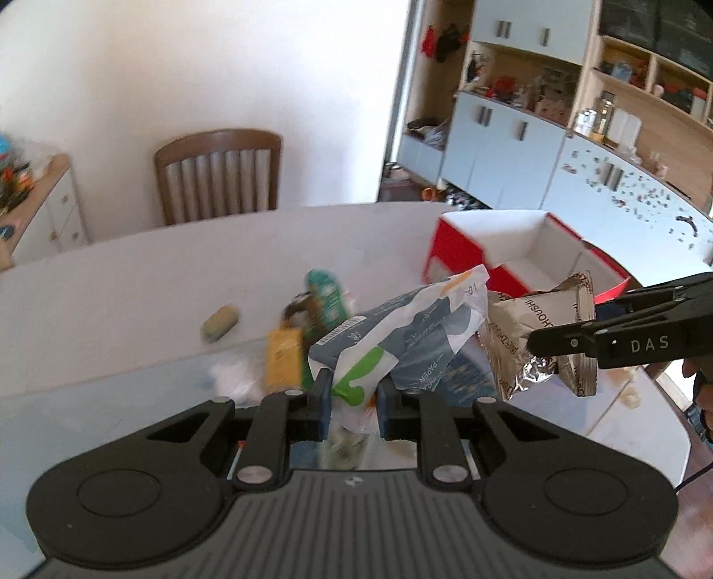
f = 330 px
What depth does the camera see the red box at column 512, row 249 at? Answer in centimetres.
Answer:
56.3 cm
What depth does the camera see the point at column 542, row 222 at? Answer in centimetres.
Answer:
56.5 cm
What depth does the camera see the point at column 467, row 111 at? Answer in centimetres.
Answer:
193.6 cm
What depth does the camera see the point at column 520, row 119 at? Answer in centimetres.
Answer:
168.1 cm
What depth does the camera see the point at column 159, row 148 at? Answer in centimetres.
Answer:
88.5 cm
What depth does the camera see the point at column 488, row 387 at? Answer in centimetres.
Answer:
34.9 cm
